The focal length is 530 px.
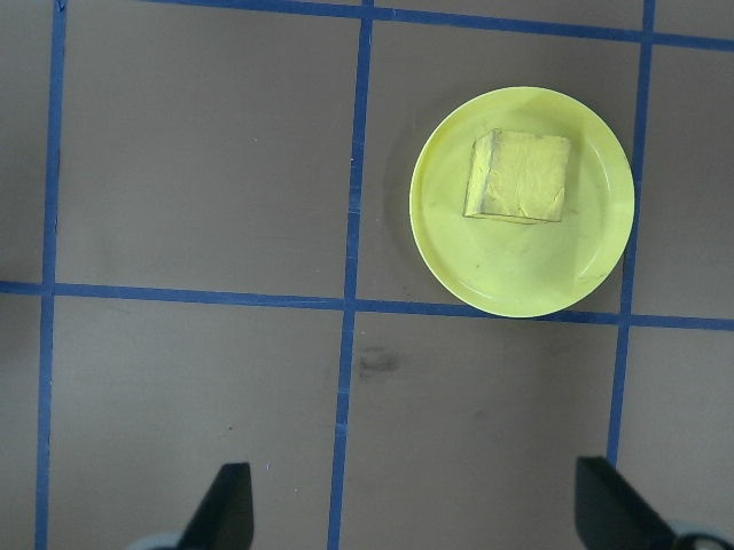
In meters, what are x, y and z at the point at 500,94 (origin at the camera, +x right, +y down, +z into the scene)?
(0.104, -0.145, 0.427)

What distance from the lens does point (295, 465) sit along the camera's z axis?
45.1 cm

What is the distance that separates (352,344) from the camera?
1.467 ft

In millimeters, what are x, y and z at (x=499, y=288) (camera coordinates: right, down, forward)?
(108, 12, 447)

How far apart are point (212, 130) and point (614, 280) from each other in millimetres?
360

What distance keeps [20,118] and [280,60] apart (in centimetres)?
21.2

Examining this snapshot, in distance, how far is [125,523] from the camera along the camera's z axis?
44.6cm

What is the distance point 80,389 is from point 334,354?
0.210 meters

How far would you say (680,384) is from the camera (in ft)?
1.530

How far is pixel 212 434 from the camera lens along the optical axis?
1.461 ft

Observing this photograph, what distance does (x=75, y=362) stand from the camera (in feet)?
1.426

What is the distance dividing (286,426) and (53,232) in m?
0.247

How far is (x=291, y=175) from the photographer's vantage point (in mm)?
435

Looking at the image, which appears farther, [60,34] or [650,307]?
[650,307]

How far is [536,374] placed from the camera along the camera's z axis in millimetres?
458

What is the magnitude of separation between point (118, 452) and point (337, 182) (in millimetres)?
290

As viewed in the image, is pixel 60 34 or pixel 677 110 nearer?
pixel 60 34

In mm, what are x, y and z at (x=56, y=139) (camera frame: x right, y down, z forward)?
(-252, -108, 422)

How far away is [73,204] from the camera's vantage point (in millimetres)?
426
